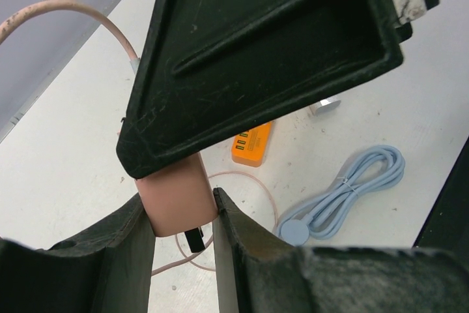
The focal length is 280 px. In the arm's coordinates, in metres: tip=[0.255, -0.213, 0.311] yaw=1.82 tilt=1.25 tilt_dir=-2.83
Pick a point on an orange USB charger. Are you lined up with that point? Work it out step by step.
Orange USB charger: pixel (251, 140)
Where the gripper would land if it went straight down: (185, 191)
Error right in the picture ~ 0.040 m
Error up in the picture ~ 0.147 m
Picture right, in the arm's axes = (cos(yaw), sin(yaw)) = (cos(1.82), sin(1.82)) = (-0.247, 0.969)
Picture up, in the arm's axes = (-sin(yaw), cos(yaw)) = (-0.969, -0.247)
Move = error right * picture right + error up * picture up = 0.040 * (-0.247, 0.969) + 0.147 * (-0.969, -0.247) = (-0.152, 0.002) m
New position = tip + move = (0.255, -0.213) + (-0.152, 0.002) = (0.103, -0.211) m
Length of the move = sqrt((-0.152)**2 + 0.002**2) = 0.152 m
Lined up (within 0.02 m)? 0.152 >= 0.02, so no
